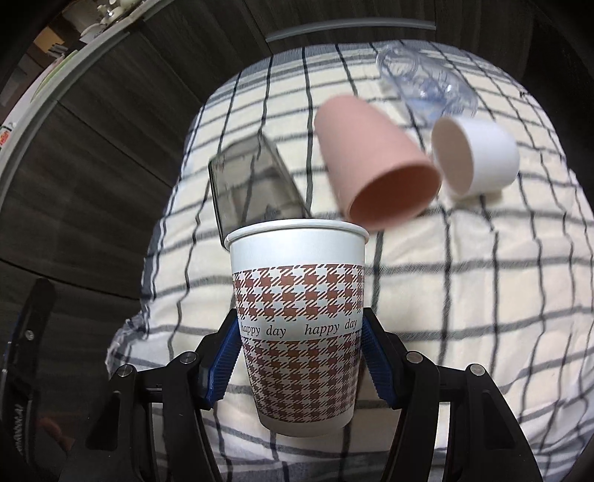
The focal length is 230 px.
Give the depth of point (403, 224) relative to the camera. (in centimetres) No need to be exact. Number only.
17

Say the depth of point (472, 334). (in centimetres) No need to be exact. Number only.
13

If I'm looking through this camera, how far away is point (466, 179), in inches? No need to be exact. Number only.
5

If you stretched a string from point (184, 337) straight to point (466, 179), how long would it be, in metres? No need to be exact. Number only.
0.28

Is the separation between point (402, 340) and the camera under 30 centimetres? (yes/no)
yes

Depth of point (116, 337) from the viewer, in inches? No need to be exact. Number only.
8

